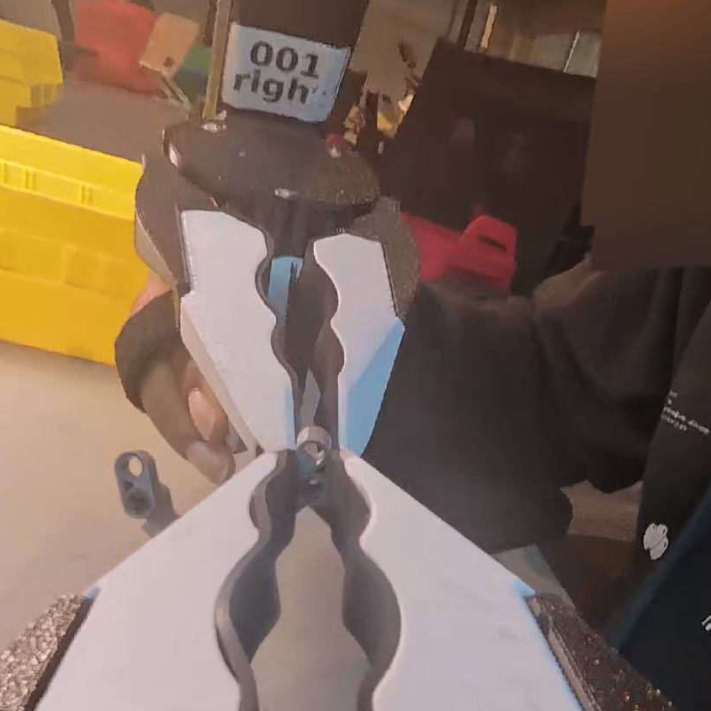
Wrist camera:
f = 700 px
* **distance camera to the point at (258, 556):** 10 cm.
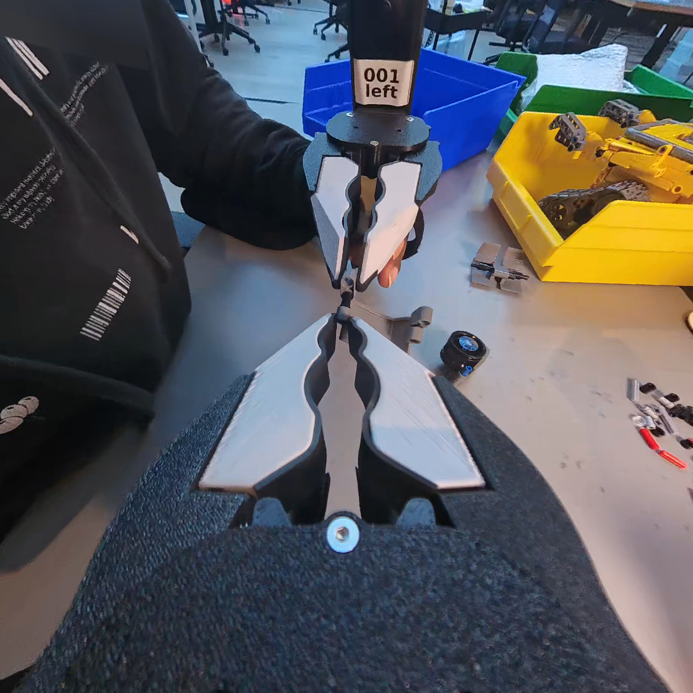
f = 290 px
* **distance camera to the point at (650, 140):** 29 cm.
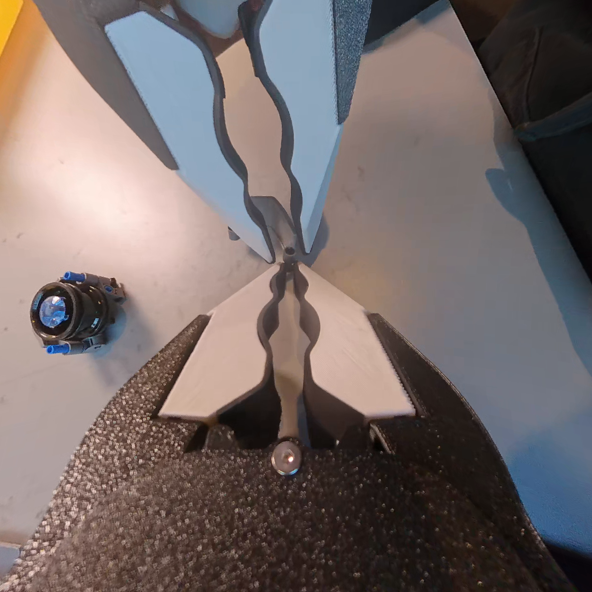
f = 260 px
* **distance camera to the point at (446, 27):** 20 cm.
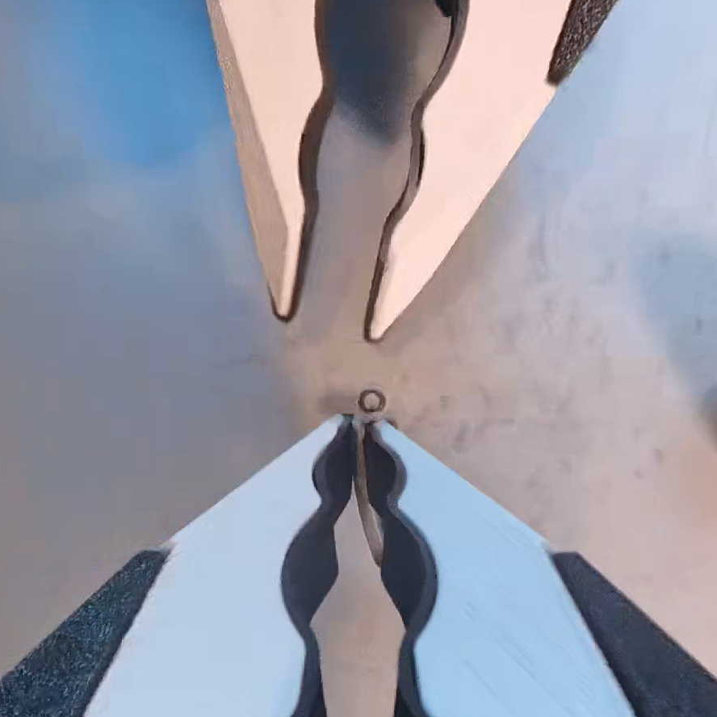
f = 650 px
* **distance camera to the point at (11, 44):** 23 cm.
